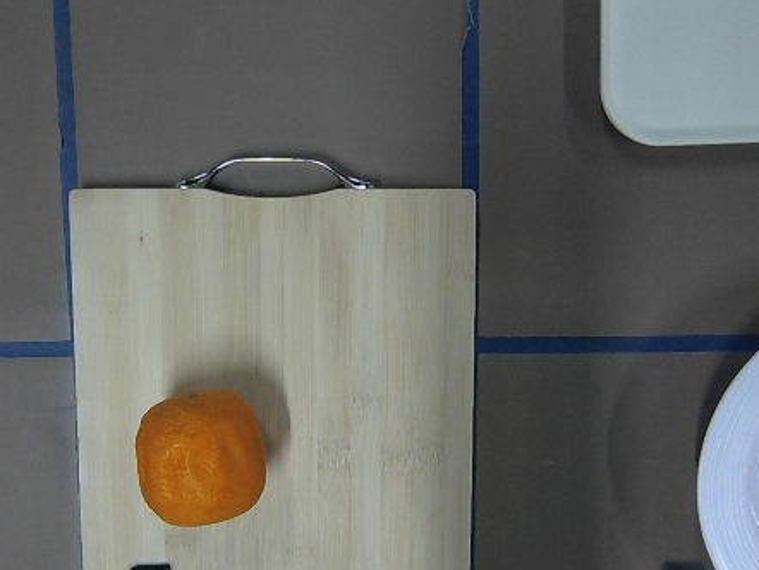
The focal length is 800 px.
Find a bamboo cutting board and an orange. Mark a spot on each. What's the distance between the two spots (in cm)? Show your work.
Bamboo cutting board: at (318, 304), depth ≈ 47.7 cm
Orange: at (200, 442), depth ≈ 42.0 cm
Difference in the image plane ≈ 9.4 cm
Depth difference = 47.7 − 42.0 = 5.7 cm
Distance = √(difference in the image plane² + depth difference²) = √(9.4² + 5.7²) = 11.0 cm
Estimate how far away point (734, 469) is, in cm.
45.7
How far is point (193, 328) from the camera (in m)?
0.481
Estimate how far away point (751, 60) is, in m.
0.456
